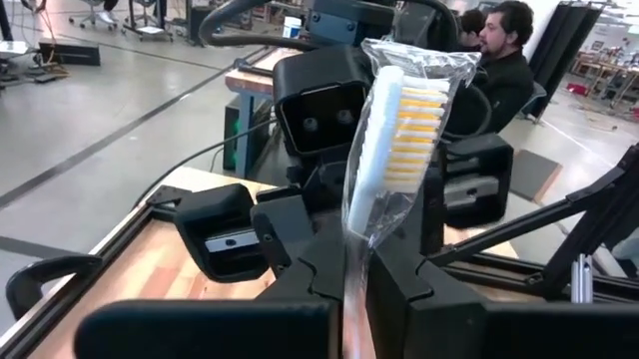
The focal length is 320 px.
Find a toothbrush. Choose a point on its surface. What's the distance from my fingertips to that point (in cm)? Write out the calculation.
Where the fingertips would meet: at (351, 239), depth ≈ 11.0 cm
Toothbrush: at (402, 133), depth ≈ 8.3 cm
Ahead = object depth − fingertip depth = 8.3 − 11.0 = -2.7 cm
Right of the fingertips ≈ 1.1 cm
Down from the fingertips ≈ -3.2 cm
Straight-line distance = √(ahead² + right² + down²) = √((-2.7)² + 1.1² + (-3.2)²) = 4.3 cm
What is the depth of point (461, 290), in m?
0.062
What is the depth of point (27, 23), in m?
3.572
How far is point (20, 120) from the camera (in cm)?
236.0
